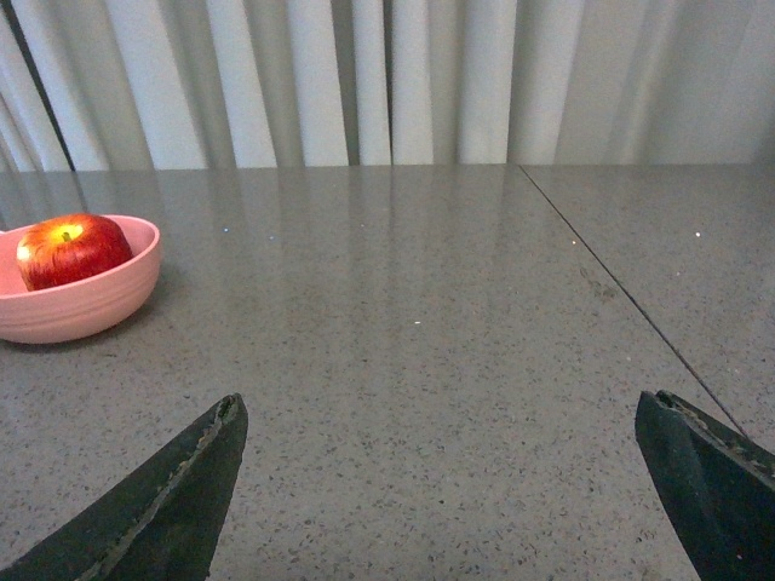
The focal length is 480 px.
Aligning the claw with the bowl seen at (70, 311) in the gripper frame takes 20 centimetres to the left and 8 centimetres down.
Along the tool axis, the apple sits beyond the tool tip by 21 centimetres.
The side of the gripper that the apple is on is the left.
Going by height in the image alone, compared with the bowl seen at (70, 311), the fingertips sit lower.
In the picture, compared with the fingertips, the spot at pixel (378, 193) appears higher.
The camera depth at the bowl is 28 centimetres.
